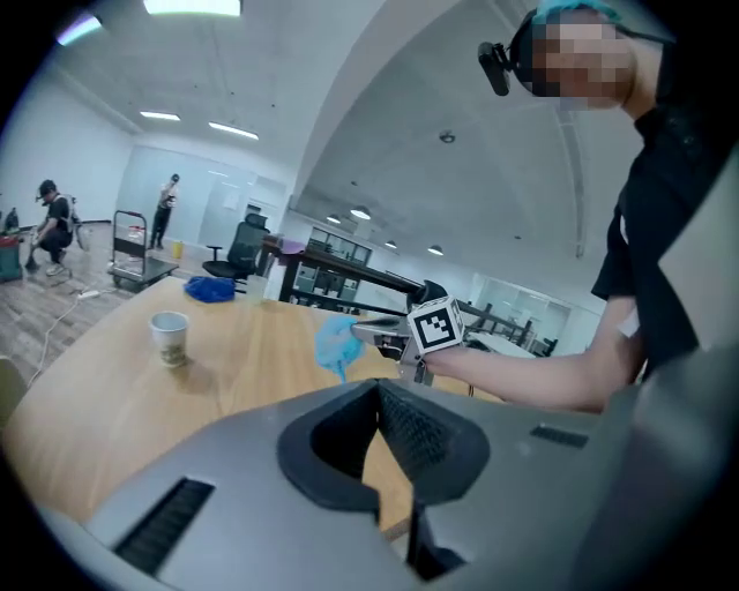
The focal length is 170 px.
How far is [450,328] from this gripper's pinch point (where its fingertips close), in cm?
18.0

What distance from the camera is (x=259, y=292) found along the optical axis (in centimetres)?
61.2

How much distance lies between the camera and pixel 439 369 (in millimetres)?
271

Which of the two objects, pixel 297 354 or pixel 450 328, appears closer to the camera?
pixel 450 328

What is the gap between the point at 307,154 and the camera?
1.903 metres

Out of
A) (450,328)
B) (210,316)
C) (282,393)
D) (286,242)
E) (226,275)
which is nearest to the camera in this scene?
(450,328)

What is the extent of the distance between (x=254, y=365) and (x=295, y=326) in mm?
257

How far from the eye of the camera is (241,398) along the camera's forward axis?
0.804 feet

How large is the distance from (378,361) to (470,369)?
14.81 inches

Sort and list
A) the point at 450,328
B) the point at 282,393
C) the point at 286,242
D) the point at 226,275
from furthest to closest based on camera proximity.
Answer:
the point at 226,275, the point at 286,242, the point at 282,393, the point at 450,328

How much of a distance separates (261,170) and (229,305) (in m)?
5.411

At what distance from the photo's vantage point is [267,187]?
418.4 cm

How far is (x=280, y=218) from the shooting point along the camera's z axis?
445.4 cm

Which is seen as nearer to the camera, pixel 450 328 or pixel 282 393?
pixel 450 328

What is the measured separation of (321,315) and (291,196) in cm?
526.1

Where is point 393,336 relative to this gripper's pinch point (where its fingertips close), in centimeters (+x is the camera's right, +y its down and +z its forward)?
(2.7, 2.2, 18.2)

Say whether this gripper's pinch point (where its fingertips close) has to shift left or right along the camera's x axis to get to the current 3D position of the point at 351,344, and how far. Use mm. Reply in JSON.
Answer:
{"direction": "left", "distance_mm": 50}

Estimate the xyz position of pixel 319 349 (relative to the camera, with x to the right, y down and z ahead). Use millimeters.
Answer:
(-112, 119, 347)

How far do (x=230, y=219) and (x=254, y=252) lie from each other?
3.285 m

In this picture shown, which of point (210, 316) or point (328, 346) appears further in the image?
point (210, 316)

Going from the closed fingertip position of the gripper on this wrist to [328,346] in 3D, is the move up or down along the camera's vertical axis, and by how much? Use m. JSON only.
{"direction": "down", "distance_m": 0.058}

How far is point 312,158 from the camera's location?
201.4 cm

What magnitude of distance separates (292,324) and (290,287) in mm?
341

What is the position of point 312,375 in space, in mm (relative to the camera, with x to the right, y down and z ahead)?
(-148, 205, 392)

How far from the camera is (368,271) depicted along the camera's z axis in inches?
40.35

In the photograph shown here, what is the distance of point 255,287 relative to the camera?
1.967 ft

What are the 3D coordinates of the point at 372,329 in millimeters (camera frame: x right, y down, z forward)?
(0, 67, 312)
